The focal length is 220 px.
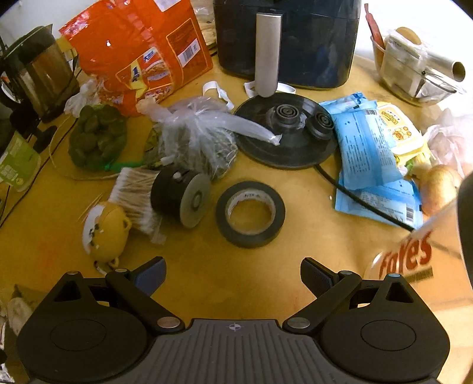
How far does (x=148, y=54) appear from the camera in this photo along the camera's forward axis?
0.820ft

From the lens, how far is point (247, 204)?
0.251 m

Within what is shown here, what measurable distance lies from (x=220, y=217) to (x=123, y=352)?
0.622 ft

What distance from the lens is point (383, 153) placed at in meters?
0.215

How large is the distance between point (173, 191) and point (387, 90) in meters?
0.484

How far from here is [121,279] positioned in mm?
79

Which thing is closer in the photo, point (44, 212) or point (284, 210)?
point (284, 210)

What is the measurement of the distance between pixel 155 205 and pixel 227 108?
0.530 feet

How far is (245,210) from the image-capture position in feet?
0.813

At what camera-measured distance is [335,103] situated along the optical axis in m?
0.297

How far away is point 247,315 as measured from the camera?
0.651 ft

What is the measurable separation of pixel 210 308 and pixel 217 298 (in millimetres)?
13

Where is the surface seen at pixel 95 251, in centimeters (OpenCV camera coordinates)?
(-15.0, 4.8, 20.1)

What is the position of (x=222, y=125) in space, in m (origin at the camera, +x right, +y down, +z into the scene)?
(-0.014, -0.096, 0.249)

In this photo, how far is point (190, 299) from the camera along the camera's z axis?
0.210 meters

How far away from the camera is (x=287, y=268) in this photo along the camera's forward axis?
0.709 feet

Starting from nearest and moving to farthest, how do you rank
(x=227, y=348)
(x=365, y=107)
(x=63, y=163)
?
(x=227, y=348), (x=365, y=107), (x=63, y=163)

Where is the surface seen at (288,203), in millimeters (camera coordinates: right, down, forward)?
(62, -4, 248)

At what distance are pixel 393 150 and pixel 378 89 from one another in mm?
238

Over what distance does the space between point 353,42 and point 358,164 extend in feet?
0.732

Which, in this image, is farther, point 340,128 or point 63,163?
point 63,163

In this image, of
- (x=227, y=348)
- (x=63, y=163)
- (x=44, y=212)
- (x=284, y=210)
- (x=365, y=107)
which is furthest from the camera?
(x=63, y=163)

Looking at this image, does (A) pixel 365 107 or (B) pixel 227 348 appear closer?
(B) pixel 227 348
